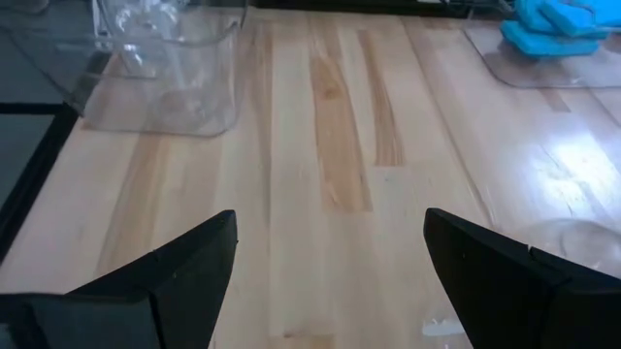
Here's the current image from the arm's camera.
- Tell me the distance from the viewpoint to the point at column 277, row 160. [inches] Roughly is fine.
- 11 inches
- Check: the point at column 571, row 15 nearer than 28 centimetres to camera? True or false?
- false
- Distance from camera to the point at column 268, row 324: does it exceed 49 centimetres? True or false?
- false
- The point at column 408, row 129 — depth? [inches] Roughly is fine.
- 13 inches
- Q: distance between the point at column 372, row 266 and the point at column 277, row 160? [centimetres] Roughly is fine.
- 12 centimetres
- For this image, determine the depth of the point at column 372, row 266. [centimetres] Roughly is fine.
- 24 centimetres
